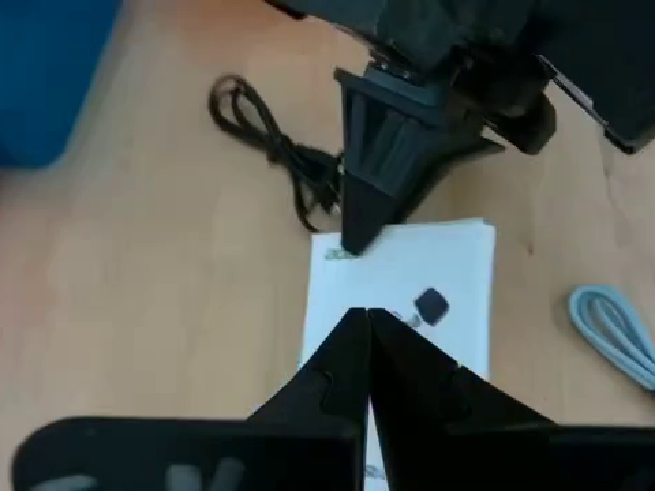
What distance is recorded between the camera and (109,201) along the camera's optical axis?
269 millimetres

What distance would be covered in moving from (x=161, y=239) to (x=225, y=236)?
0.038 metres

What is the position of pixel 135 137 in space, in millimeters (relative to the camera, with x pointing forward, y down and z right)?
(287, -72, -127)

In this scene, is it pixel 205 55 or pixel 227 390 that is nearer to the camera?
pixel 227 390

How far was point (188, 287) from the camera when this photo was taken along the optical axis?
0.814 feet

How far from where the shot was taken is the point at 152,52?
0.316m

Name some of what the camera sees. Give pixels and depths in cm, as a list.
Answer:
- card [401,295]: 20.6 cm

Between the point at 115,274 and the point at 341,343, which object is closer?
the point at 341,343

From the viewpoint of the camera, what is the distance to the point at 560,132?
0.293 m

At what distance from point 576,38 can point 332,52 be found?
19.8cm

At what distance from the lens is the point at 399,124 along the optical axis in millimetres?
182

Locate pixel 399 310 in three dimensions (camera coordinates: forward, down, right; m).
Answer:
(0.205, 0.030, 0.033)

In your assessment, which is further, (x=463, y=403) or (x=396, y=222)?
(x=396, y=222)

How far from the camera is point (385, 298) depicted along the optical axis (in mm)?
209

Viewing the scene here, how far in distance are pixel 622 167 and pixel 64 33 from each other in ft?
1.176

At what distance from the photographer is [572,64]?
0.152 meters

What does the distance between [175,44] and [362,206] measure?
0.215m

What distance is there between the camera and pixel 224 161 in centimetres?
28.1
